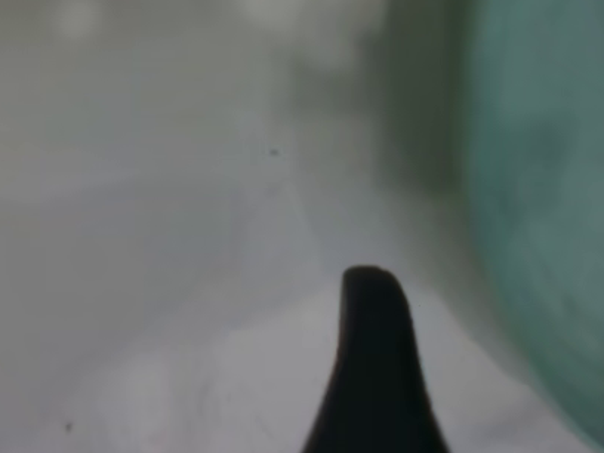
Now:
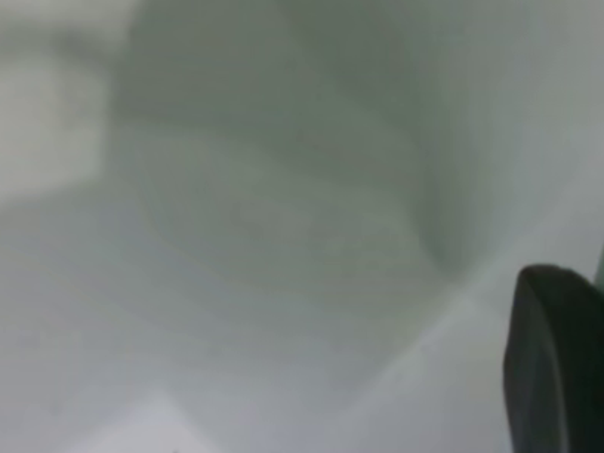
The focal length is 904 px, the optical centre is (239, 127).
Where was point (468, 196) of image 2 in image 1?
out of view
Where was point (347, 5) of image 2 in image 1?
out of view
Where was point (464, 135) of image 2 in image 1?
out of view
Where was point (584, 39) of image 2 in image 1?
out of view
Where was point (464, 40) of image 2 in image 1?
out of view
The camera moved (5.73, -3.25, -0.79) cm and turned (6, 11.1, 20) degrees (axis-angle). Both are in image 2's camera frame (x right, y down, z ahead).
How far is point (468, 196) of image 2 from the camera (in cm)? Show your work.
Match in image 1: out of view, so can't triangulate
Depth ≈ 26.1 cm
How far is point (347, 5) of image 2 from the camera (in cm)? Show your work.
Match in image 1: out of view, so can't triangulate
Depth ≈ 23.8 cm
